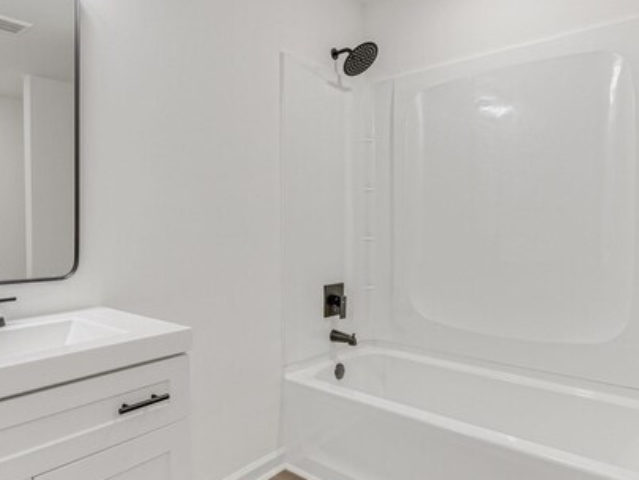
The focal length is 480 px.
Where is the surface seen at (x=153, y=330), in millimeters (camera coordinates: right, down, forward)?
(-456, 248, 1272)

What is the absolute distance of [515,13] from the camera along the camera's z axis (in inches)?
96.7

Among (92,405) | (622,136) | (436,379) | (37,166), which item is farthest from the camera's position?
(436,379)

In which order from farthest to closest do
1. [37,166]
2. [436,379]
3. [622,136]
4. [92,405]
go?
[436,379] > [622,136] > [37,166] > [92,405]

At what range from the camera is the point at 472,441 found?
1.84 m

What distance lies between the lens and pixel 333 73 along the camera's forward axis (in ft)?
9.07

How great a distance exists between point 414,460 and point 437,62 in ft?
6.60

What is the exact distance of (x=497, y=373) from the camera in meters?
2.49

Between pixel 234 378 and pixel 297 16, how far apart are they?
184 cm

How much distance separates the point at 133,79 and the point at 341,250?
157cm

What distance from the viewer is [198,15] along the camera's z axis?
6.39ft

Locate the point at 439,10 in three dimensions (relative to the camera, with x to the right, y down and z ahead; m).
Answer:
(0.65, -1.26, 2.69)

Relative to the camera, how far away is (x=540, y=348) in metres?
2.41

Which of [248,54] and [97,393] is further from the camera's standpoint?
[248,54]

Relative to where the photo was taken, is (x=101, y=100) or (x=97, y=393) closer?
(x=97, y=393)

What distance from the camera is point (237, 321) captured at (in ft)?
7.13

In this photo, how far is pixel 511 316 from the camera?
2479 millimetres

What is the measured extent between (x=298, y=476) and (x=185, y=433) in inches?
49.3

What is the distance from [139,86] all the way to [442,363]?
2029 mm

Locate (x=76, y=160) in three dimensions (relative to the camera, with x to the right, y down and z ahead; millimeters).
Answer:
(-819, -268, 1523)

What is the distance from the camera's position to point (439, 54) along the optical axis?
2.70 m

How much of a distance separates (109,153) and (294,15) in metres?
1.34

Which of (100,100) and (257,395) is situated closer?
(100,100)
